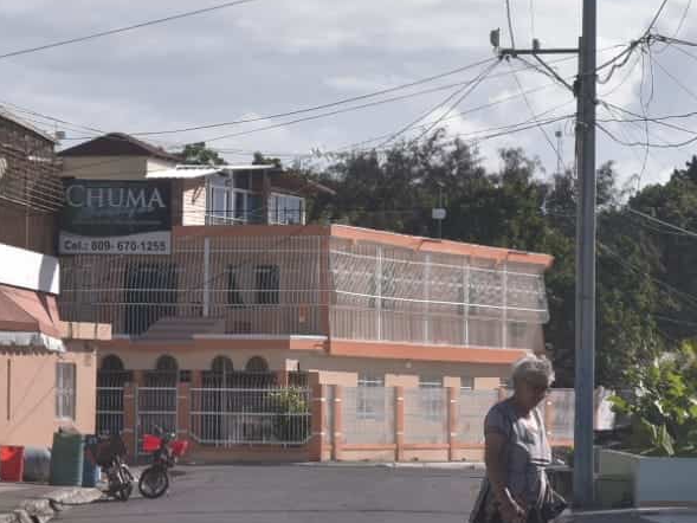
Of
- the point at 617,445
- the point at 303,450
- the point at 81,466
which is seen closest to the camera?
the point at 81,466

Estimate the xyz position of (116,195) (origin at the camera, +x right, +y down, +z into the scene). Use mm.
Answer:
(-6330, -1790, 55288)

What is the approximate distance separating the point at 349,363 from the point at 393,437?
10.1 feet

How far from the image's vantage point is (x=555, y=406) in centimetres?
7285

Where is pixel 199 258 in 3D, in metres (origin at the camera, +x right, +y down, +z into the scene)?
(-4.72, -0.09, 64.01)

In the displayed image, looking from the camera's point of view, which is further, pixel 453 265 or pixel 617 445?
pixel 453 265

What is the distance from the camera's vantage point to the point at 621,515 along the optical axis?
31267mm

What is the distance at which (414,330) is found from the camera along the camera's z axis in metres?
66.7

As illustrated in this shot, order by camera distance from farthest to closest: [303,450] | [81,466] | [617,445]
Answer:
[303,450] > [617,445] > [81,466]

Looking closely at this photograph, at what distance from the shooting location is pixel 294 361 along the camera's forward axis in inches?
2409

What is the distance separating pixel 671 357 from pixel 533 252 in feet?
98.3

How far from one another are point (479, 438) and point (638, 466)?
1299 inches

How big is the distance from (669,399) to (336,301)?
77.9 feet

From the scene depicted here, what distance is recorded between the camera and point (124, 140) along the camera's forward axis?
66.2 m

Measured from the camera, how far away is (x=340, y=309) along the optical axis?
206 ft

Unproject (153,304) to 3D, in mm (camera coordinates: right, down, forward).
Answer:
(-6196, 1378, 64171)

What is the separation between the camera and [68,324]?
48.2 m

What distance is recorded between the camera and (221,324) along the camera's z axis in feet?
208

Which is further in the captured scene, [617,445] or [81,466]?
[617,445]

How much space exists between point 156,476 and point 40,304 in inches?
403

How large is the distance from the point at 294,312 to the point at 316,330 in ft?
3.03

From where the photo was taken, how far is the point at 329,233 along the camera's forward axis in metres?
62.2

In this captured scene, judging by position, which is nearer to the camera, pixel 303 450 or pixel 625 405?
pixel 625 405
